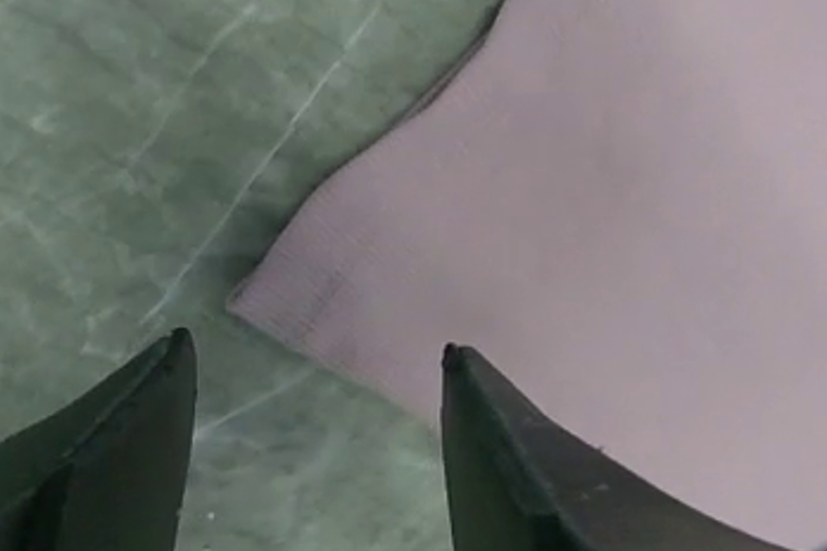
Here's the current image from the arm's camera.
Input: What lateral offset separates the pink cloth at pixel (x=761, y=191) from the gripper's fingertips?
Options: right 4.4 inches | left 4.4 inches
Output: right 4.4 inches
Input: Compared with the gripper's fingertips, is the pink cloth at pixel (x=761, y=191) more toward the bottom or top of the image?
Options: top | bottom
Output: top
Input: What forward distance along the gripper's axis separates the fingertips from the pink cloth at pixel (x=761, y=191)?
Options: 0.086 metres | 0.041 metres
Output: 0.086 metres
